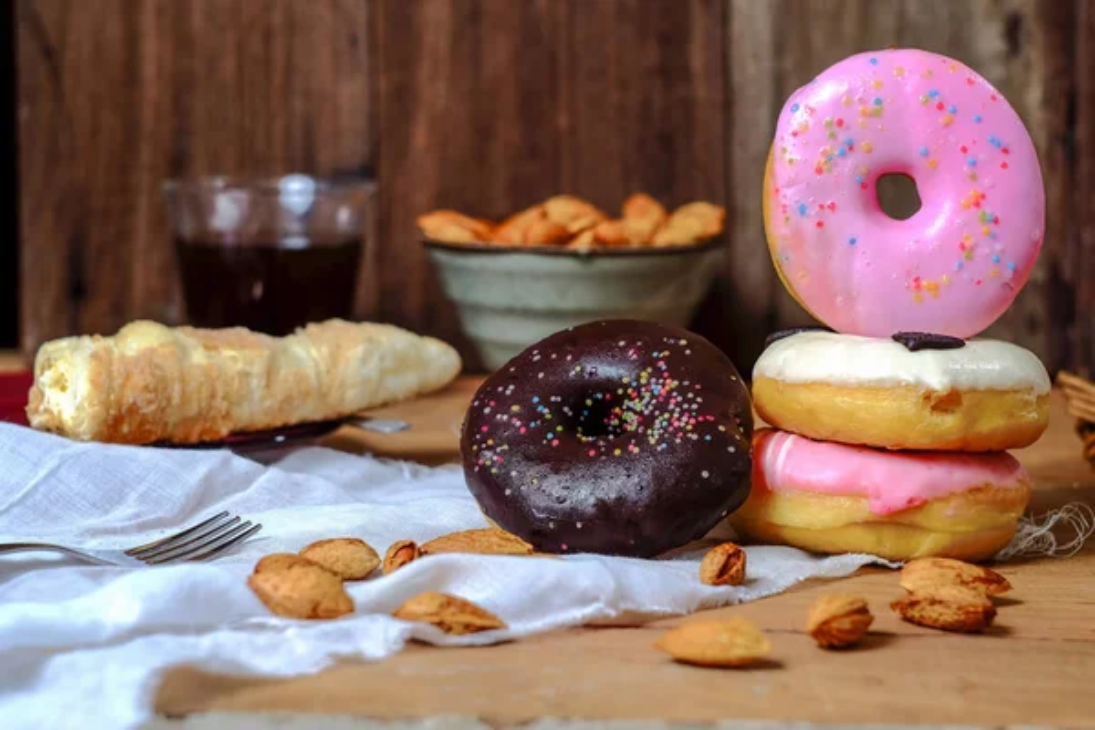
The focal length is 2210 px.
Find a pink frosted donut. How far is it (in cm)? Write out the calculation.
Position in the image: (880, 499)
Edge pixels: (752, 491), (1022, 506)
Size in the image = √((1022 − 752)² + (506 − 491)²) = 270 px
Physical size ≈ 7.4 cm
Depth = focal length × physical size / size in the image = 2210 × 7.4 / 270 = 60.6 cm
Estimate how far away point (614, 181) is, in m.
0.97
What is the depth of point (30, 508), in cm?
63.7
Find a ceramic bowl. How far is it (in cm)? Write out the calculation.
Position in the image: (566, 287)
Edge pixels: (446, 294), (716, 272)
Size in the image = √((716 − 446)² + (294 − 272)²) = 271 px
Physical size ≈ 10.6 cm
Depth = focal length × physical size / size in the image = 2210 × 10.6 / 271 = 86.4 cm
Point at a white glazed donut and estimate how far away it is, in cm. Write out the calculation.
Position in the image: (902, 391)
Edge pixels: (752, 384), (1048, 402)
Size in the image = √((1048 − 752)² + (402 − 384)²) = 297 px
Physical size ≈ 8.0 cm
Depth = focal length × physical size / size in the image = 2210 × 8.0 / 297 = 59.5 cm
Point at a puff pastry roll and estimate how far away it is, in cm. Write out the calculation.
Position in the image: (225, 378)
Edge pixels: (31, 393), (458, 360)
Size in the image = √((458 − 31)² + (393 − 360)²) = 428 px
Physical size ≈ 13.5 cm
Depth = focal length × physical size / size in the image = 2210 × 13.5 / 428 = 69.7 cm
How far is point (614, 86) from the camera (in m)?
0.96
